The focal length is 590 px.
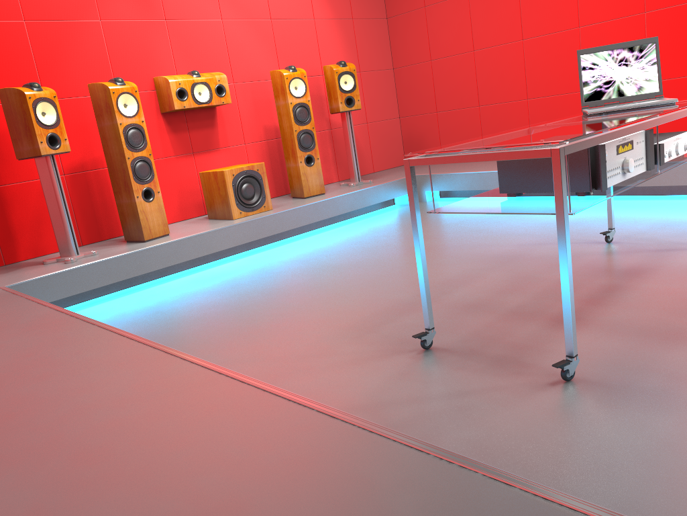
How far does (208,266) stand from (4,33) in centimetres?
194

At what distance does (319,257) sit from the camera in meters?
3.82

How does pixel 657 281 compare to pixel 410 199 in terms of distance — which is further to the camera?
pixel 657 281

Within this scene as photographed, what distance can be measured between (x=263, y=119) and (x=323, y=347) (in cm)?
329

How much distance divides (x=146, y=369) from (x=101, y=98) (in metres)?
2.66

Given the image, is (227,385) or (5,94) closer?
(227,385)

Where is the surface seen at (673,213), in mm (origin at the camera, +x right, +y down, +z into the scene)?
(1949, -259, 3510)

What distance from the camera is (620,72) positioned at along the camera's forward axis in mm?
2686

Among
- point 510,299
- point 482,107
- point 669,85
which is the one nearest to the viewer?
point 510,299

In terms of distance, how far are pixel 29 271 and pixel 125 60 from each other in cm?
172

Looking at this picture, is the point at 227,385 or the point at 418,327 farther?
the point at 418,327

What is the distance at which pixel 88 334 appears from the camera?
6.74ft

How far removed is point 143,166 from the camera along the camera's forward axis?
3.86 m

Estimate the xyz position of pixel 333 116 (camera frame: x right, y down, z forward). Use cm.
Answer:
(-9, -135, 569)

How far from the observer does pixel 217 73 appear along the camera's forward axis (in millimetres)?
4600

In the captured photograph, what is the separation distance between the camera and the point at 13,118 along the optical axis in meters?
3.44

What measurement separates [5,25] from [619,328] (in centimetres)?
392

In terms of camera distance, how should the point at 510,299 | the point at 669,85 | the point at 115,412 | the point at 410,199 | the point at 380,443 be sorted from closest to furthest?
1. the point at 380,443
2. the point at 115,412
3. the point at 410,199
4. the point at 510,299
5. the point at 669,85

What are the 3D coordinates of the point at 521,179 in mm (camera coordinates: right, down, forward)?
(608, -269, 2031)

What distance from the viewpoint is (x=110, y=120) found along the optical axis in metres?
3.76

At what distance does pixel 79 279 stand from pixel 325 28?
134 inches

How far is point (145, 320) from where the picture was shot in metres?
3.02

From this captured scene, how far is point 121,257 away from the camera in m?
3.56
